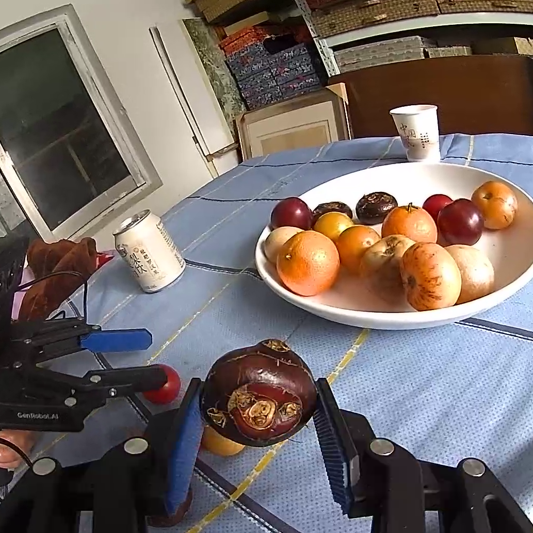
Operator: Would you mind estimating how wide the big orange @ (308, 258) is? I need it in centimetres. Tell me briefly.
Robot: About 4.4 cm.
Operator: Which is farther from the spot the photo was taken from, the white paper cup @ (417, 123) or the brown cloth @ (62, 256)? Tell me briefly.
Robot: The farther one is the brown cloth.
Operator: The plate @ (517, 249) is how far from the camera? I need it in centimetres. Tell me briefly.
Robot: It's 18.1 cm away.
